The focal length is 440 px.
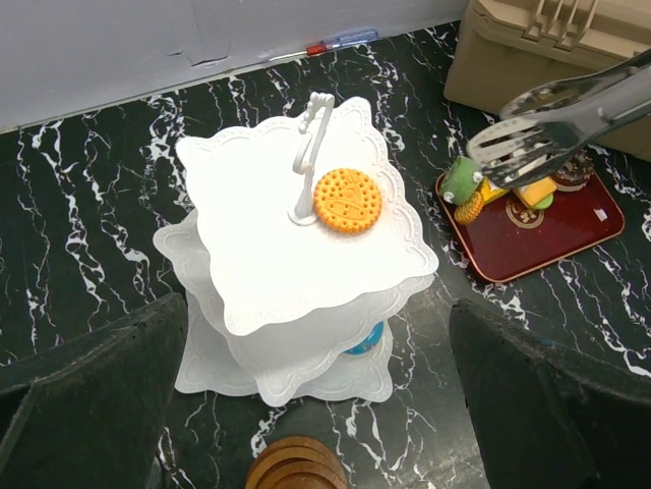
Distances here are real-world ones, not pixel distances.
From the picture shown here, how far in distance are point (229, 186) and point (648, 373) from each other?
22.68 inches

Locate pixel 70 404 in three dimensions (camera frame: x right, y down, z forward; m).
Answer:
(-0.048, 0.030, 0.081)

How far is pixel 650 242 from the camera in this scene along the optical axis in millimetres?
621

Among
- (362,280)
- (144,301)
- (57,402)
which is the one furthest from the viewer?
(144,301)

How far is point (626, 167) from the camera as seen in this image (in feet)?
2.176

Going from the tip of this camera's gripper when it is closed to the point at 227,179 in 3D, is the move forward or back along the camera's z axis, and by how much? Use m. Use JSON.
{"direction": "forward", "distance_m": 0.154}

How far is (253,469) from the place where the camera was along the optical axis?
460mm

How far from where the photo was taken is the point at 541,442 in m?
0.086

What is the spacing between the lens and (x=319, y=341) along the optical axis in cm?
38.9

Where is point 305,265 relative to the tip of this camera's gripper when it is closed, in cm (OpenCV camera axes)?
(-1.0, -0.5, 14.1)

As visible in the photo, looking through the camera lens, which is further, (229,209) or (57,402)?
(229,209)

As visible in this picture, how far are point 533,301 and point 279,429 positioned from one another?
1.183 ft

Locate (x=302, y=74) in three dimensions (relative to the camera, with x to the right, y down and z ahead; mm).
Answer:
(-35, -258, 673)

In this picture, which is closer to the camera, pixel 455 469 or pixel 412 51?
pixel 455 469

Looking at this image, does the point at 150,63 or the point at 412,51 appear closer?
the point at 150,63

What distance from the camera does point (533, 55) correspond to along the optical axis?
0.544 meters

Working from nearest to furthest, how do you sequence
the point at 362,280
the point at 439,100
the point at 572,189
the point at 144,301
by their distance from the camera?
the point at 362,280, the point at 144,301, the point at 572,189, the point at 439,100

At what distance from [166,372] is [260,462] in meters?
0.387

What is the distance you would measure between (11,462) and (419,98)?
2.261 ft

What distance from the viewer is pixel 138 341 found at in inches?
4.36

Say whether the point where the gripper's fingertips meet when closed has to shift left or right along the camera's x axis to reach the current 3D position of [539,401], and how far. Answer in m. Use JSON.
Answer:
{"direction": "right", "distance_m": 0.046}

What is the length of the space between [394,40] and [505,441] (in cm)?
72.1

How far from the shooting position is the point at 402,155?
63.7 centimetres

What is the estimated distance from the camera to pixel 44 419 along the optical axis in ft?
0.240

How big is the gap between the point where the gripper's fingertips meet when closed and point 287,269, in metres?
0.141

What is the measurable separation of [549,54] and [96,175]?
0.588 metres

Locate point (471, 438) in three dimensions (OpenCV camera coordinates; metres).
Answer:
(0.170, 0.225, 0.507)
